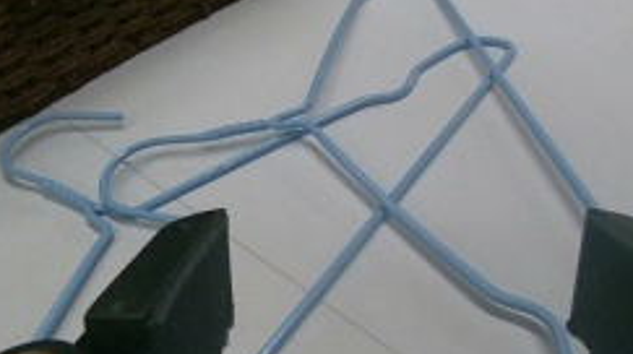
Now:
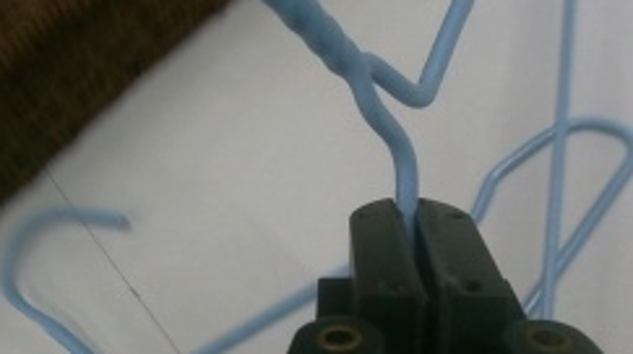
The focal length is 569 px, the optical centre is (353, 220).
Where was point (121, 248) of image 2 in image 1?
[115, 139]
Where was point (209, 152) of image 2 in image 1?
[196, 82]
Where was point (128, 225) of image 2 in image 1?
[123, 123]
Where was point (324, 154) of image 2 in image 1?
[289, 74]
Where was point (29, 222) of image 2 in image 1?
[29, 134]
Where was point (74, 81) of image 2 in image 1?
[91, 31]
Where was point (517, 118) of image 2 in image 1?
[429, 45]
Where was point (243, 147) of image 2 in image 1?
[224, 77]
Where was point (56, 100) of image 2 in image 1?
[74, 42]
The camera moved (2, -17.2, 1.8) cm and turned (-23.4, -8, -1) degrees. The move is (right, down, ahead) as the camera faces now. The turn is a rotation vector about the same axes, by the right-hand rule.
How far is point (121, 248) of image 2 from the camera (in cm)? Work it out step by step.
Match in image 1: (115, 139)
Lens distortion: small
With the camera's turn undone = (115, 139) rotated by (23.4, 8, 1) degrees = (179, -121)
Shift in y = -121 - 248 = -369 px
Pixels from centre = -121 - 220 = -341 px
Depth = (focal length * move down - pixels from centre * move ahead) / shift = (569 * (-17.2) - (-341) * 1.8) / (-369) = (-9786.8 - (-613.8)) / (-369) = -9173 / (-369) = 24.9 cm
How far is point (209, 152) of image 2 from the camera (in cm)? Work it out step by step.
Match in image 1: (196, 82)
Lens distortion: small
With the camera's turn undone = (196, 82) rotated by (23.4, 8, 1) degrees = (261, -202)
Shift in y = -202 - 152 = -354 px
Pixels from centre = -202 - 220 = -422 px
Depth = (focal length * move down - pixels from centre * move ahead) / shift = (569 * (-17.2) - (-422) * 1.8) / (-354) = (-9786.8 - (-759.6)) / (-354) = -9027.2 / (-354) = 25.5 cm
